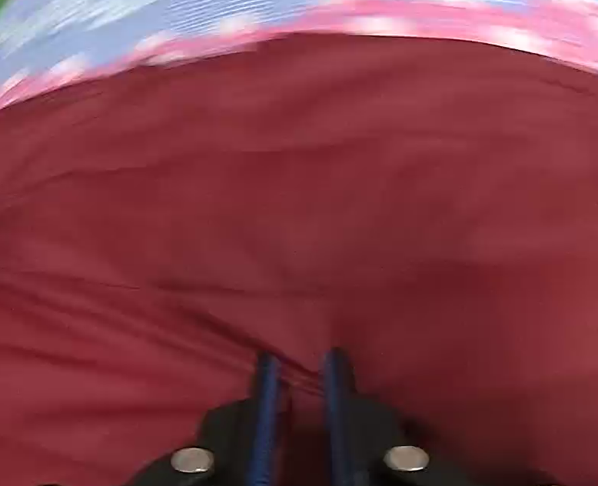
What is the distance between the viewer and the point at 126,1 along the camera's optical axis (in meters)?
0.545

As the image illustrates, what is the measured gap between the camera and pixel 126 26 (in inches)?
19.50

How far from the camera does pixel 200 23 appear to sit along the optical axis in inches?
17.53

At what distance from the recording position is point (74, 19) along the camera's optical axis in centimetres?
54.4

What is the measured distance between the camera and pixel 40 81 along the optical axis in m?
0.464

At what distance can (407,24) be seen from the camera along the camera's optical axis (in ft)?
1.143

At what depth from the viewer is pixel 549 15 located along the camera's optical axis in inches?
12.42

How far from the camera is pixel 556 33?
30.1 centimetres

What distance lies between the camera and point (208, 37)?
42.4 cm

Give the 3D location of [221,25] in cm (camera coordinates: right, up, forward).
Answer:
(-7.7, 21.3, 43.0)
